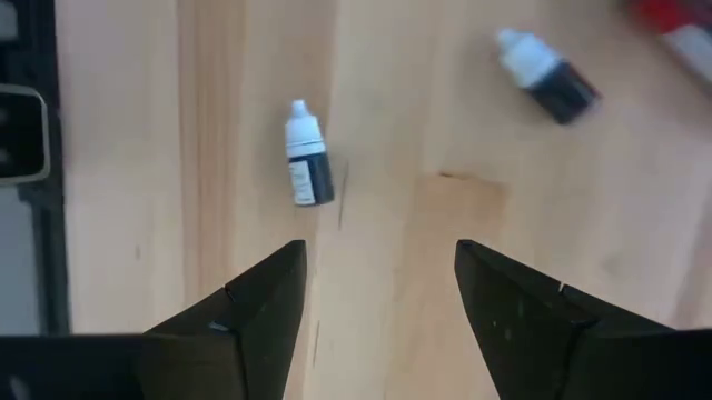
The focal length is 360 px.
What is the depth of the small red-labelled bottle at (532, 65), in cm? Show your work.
Real span ≈ 4.9 cm
Opposite edges: (498, 33), (584, 112)
Apparent span = sqrt((584 - 498)^2 + (112 - 33)^2) = 117 px
Distance from the camera = focal length * real span / apparent span = 360 * 4.9 / 117 = 15.1 cm
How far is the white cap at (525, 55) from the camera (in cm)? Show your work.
Real span ≈ 2.7 cm
Opposite edges: (502, 28), (544, 76)
Apparent span = sqrt((544 - 502)^2 + (76 - 28)^2) = 64 px
Distance from the camera = focal length * real span / apparent span = 360 * 2.7 / 64 = 15.2 cm
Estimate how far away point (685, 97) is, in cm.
15.7
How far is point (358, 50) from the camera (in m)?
0.169
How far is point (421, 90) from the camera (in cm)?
16.9
